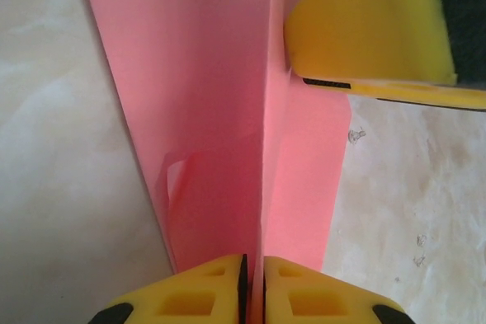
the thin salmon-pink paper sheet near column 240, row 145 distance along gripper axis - 23mm.
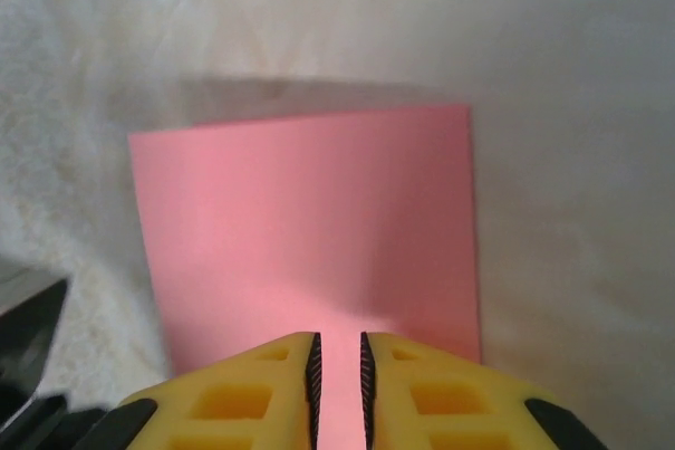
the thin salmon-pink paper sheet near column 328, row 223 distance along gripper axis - 11mm.
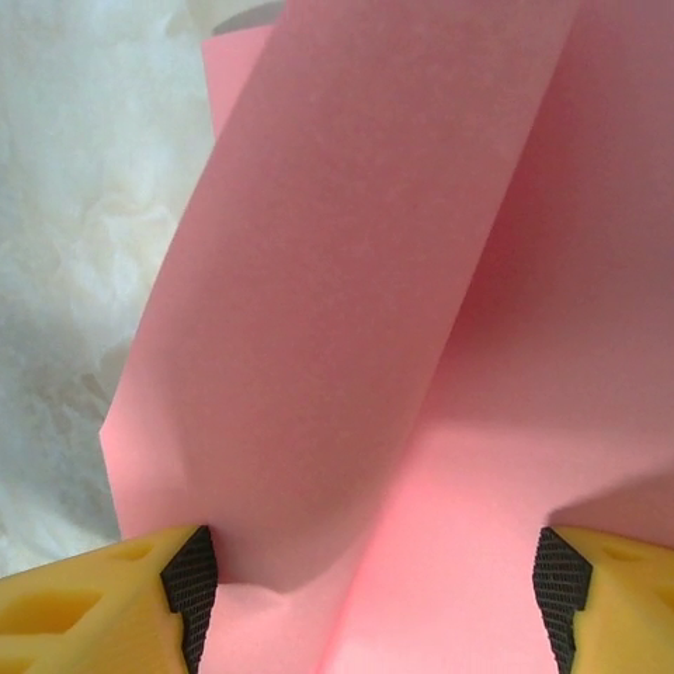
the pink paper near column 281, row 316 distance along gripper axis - 6mm.
